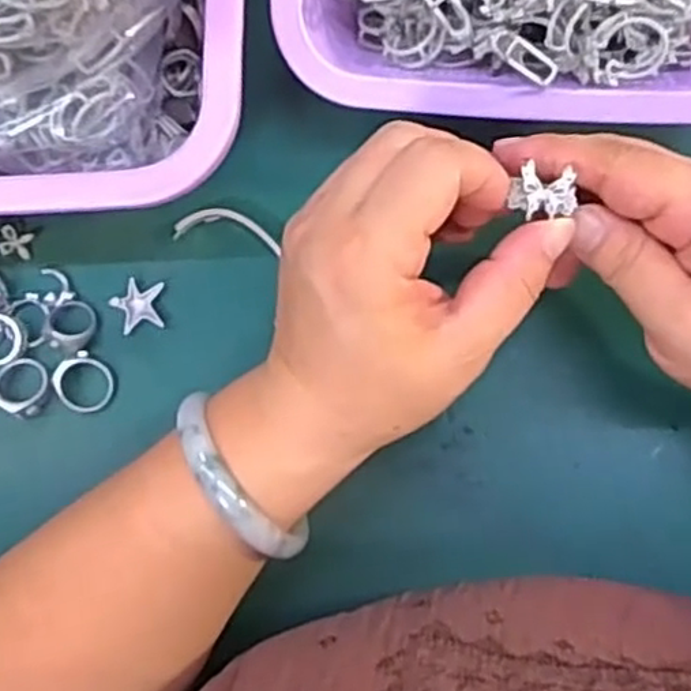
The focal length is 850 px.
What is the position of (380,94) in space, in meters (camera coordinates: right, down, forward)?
(0.014, -0.097, 0.330)

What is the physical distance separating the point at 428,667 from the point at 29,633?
13.5 cm

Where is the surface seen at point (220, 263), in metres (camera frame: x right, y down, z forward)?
(-0.055, -0.036, 0.378)

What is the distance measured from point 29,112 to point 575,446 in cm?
25.3

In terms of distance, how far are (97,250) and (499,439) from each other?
0.642 feet

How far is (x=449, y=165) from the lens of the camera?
0.814 ft

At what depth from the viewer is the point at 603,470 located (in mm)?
350

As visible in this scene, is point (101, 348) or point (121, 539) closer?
point (121, 539)

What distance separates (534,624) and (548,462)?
73 mm

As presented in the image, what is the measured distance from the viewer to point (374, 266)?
0.25 meters

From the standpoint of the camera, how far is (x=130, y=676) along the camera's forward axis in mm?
293

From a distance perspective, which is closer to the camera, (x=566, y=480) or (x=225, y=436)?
(x=225, y=436)

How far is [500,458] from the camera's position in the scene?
354 mm

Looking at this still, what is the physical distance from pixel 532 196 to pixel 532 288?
0.095 feet

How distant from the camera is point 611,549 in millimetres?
343

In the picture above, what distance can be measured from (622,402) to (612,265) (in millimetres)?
94

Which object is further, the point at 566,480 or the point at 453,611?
the point at 566,480

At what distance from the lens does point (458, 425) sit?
1.175 feet

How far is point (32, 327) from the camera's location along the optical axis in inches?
14.90

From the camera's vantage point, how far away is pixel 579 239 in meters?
0.28

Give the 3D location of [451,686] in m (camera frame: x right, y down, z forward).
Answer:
(0.033, 0.104, 0.258)
